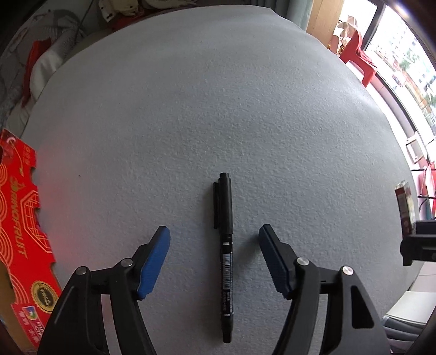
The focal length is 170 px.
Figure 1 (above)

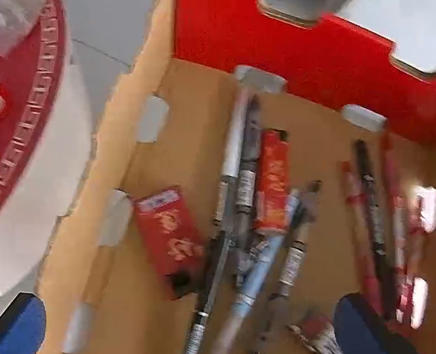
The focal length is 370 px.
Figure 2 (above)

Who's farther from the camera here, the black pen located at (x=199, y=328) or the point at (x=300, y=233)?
point at (x=300, y=233)
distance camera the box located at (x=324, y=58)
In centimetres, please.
23.5
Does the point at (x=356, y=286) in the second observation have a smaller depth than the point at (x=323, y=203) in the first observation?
Nope
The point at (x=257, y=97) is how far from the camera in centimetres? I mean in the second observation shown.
27.3
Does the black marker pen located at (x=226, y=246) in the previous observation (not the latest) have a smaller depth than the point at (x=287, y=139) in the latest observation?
Yep
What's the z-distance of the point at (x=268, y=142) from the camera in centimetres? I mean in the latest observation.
25.4
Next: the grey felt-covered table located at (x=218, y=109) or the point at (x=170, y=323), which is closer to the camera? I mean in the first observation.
point at (x=170, y=323)
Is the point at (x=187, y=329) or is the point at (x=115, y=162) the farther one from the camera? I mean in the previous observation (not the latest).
point at (x=115, y=162)
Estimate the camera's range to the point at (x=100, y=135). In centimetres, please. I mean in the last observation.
16.8
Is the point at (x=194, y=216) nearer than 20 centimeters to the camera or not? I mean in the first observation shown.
Yep
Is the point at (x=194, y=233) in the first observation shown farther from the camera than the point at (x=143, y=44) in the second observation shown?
Nope
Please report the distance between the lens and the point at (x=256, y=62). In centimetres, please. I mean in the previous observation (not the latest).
17.1
